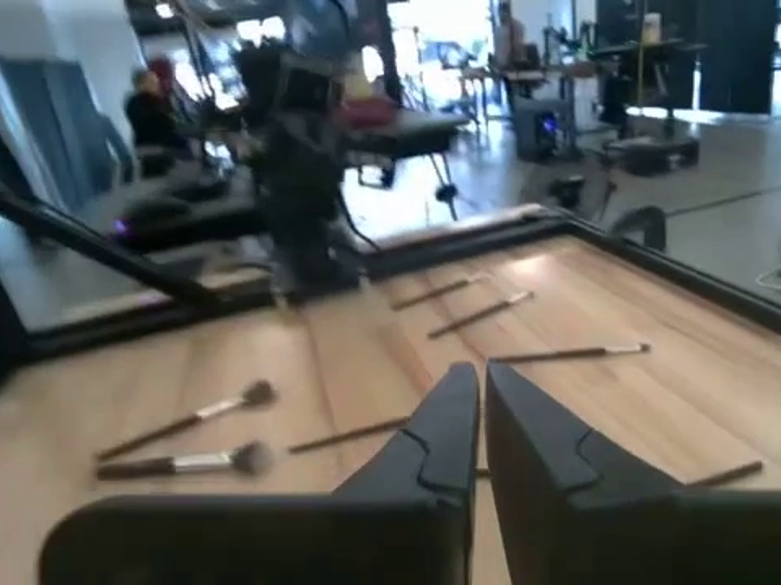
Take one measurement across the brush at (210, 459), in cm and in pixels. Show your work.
Real size ~ 12.9 cm
Edges: (107, 463), (267, 458)
Size in pixels = sqrt((267 - 107)**2 + (463 - 458)**2) = 160 px
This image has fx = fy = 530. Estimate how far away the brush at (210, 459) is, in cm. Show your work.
Distance from the camera = focal length * real size / size in pixels = 530 * 12.9 / 160 = 42.7 cm
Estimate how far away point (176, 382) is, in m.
0.526
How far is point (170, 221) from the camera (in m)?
0.919
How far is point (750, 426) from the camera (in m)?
0.363
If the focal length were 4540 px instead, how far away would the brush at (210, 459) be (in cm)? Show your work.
Distance from the camera = focal length * real size / size in pixels = 4540 * 12.9 / 160 = 366.0 cm
